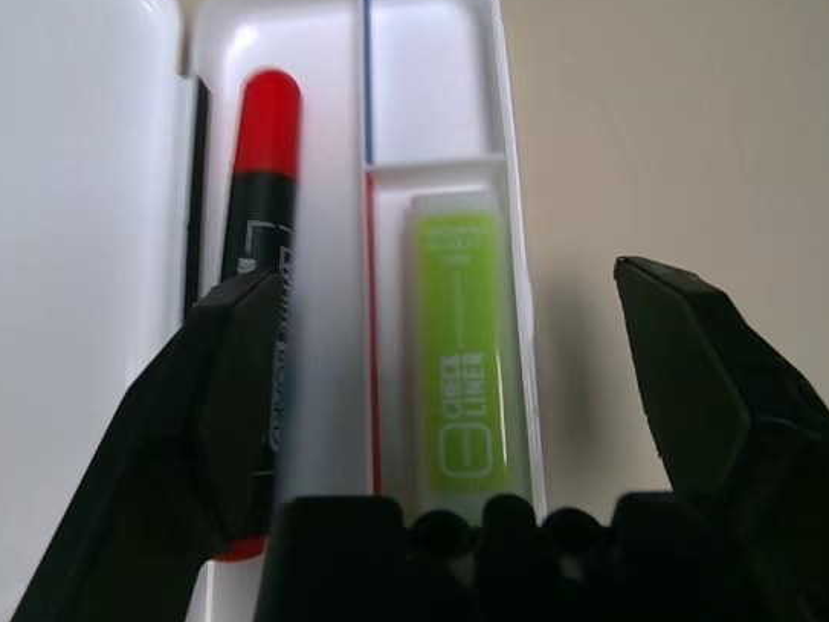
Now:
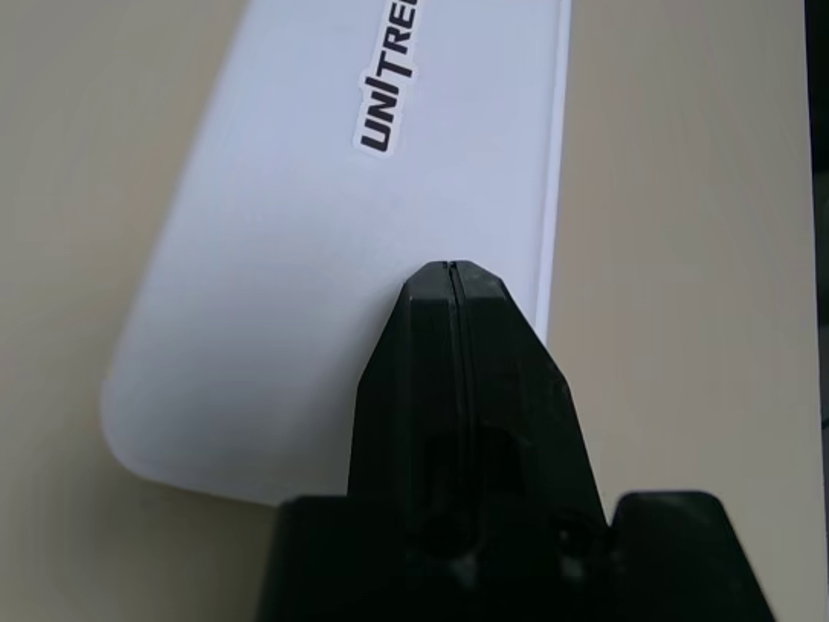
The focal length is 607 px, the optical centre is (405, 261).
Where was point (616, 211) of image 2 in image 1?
[336, 301]
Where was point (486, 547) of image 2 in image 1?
on the gripper
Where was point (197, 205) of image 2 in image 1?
out of view
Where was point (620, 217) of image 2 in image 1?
[341, 307]
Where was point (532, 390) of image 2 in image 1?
on the gripper
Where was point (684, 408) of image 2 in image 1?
hidden
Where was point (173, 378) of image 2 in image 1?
out of view
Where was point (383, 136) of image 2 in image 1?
out of view
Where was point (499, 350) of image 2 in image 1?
on the gripper
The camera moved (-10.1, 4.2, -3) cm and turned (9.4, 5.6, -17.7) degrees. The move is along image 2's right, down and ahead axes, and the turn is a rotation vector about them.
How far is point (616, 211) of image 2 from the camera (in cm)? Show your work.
In image 1: (336, 301)
Lens distortion: small
Corrected for the turn = (336, 301) rotated by (-9.4, -5.6, 17.7) degrees = (249, 370)
Disparity in x = 249 - 616 = -367 px
Pixels from centre = 249 - 405 = -156 px
Depth = (focal length × move right - pixels from centre × move ahead) / disparity = (607 × (-10.1) - (-156) × (-3)) / (-367) = (-6130.7 - 468) / (-367) = -6598.7 / (-367) = 18.0 cm
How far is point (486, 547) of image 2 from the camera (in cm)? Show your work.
In image 1: it moves with the camera, so can't triangulate
Estimated depth ≈ 6.0 cm
